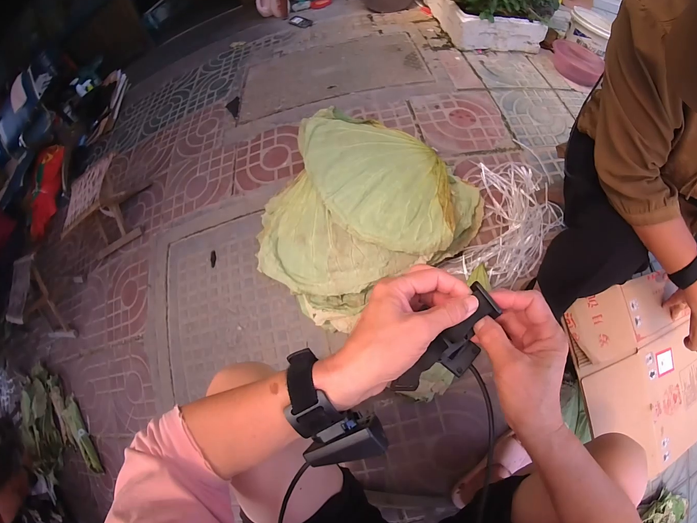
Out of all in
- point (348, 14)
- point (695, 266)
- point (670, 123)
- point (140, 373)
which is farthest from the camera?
point (348, 14)

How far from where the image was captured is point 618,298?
1.367 ft

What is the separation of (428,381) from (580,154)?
525 millimetres

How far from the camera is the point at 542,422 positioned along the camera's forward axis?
188mm

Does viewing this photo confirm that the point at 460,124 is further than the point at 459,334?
Yes

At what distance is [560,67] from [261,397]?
5.697ft

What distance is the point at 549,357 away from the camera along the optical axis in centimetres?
19.7

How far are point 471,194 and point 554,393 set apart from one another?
26.47 inches

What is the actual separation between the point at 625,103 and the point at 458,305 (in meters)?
0.31

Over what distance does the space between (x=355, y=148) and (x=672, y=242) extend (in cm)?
67.4

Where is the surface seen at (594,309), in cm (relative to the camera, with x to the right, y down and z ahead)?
(42.1, 7.6, 42.5)

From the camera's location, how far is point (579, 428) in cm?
52.6

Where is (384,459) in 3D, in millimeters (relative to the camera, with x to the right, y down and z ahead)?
(65, 462, 639)

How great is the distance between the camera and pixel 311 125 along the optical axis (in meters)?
0.79

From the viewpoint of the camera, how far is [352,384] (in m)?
0.21

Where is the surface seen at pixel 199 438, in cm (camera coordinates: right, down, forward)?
(-12.8, 13.4, 20.6)

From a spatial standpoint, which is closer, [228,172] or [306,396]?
[306,396]

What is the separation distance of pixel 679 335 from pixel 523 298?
1.764 feet

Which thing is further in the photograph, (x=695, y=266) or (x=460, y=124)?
(x=460, y=124)

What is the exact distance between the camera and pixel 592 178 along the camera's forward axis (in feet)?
1.16

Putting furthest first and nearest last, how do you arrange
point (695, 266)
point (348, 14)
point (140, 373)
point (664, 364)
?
point (348, 14)
point (140, 373)
point (664, 364)
point (695, 266)

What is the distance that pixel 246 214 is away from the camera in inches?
38.37

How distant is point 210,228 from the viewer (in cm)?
99.7
